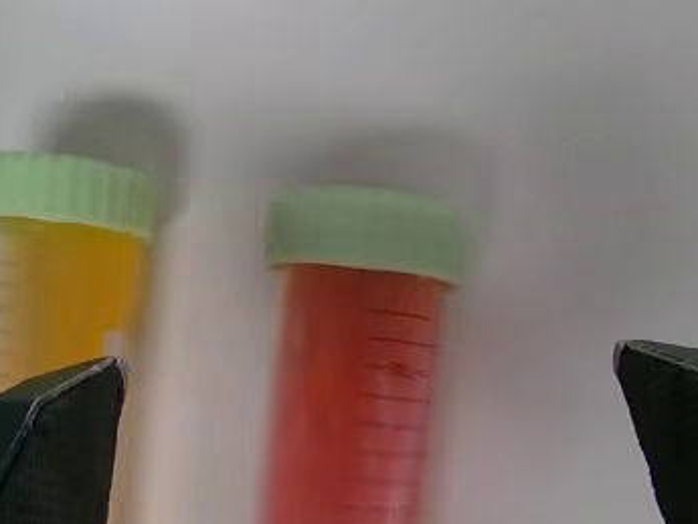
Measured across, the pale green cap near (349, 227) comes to 0.013 m.
